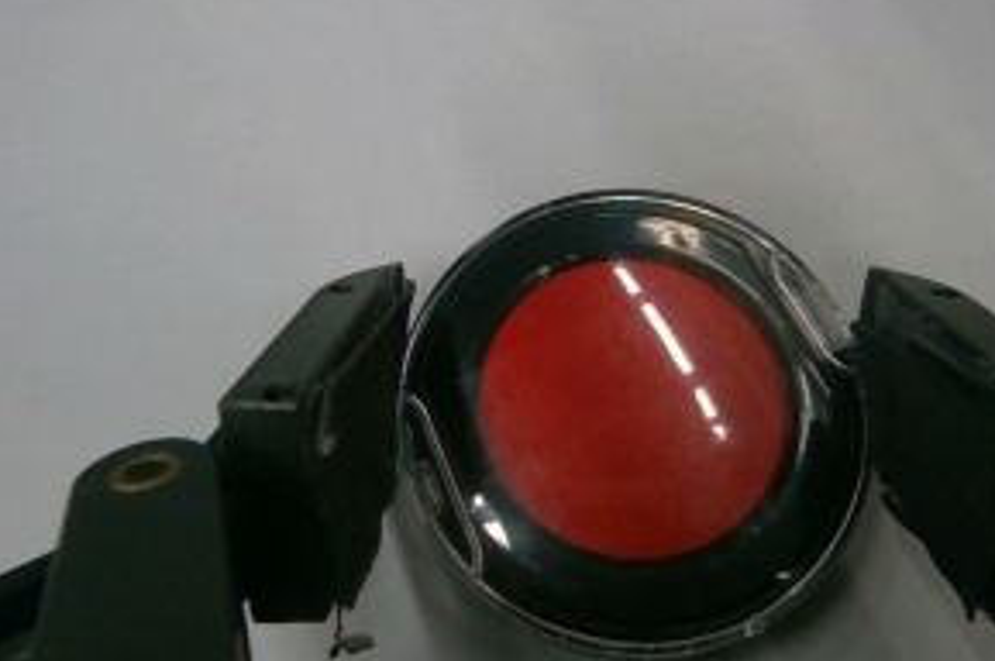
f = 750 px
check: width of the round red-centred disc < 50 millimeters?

yes

